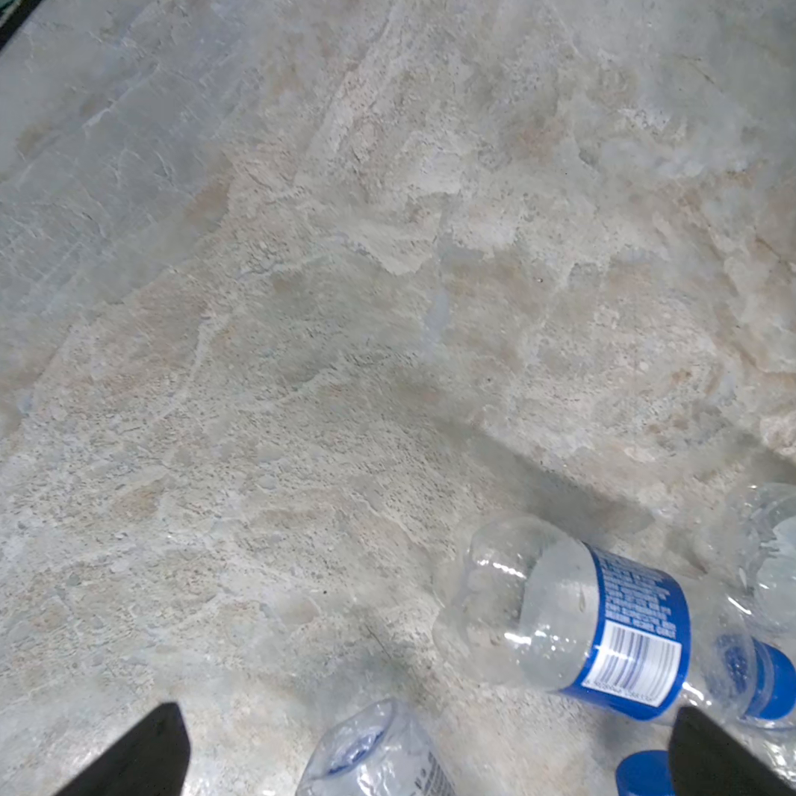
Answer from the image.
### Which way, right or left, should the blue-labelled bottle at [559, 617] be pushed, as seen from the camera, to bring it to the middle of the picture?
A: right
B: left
B

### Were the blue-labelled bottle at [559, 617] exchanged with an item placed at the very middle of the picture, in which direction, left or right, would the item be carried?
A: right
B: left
A

